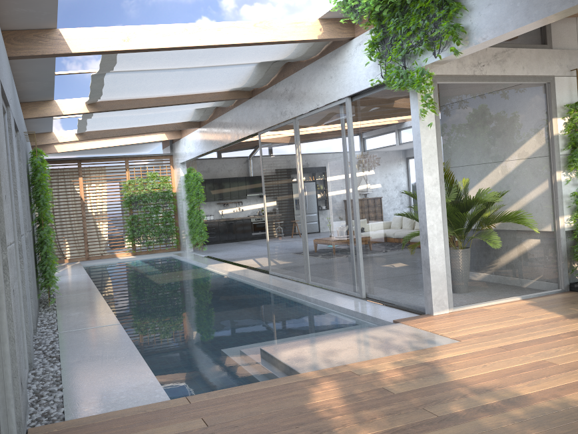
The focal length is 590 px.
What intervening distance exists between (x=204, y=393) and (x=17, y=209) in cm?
259

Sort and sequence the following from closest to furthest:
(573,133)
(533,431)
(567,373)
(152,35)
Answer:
1. (533,431)
2. (567,373)
3. (152,35)
4. (573,133)

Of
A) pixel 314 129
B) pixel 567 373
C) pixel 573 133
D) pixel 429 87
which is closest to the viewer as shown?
pixel 567 373

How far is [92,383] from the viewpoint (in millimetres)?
4994

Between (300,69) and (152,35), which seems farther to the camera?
(300,69)

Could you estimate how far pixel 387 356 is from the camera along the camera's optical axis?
16.7ft

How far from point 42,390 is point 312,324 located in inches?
122

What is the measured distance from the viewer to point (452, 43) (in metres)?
5.67

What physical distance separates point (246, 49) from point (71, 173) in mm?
12113

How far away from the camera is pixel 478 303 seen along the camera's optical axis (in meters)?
6.83

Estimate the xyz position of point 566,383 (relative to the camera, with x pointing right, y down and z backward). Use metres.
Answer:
(1.91, 1.14, -4.09)

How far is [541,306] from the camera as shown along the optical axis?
258 inches

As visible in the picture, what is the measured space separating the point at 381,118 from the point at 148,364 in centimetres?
399

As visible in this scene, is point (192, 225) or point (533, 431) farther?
point (192, 225)

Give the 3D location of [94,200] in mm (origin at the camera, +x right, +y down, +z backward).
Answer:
(-6094, -524, -18533)

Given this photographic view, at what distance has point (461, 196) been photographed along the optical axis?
674cm

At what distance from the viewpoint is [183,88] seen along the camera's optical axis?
9992mm

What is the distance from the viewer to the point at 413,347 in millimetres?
5333

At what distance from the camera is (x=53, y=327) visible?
7625mm

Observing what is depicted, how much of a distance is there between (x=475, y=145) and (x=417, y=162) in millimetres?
804

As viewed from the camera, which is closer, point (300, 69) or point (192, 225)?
point (300, 69)

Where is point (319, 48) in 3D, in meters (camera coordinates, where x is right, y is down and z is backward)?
(0.43, -2.41, -8.42)

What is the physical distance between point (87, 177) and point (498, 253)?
14154 mm
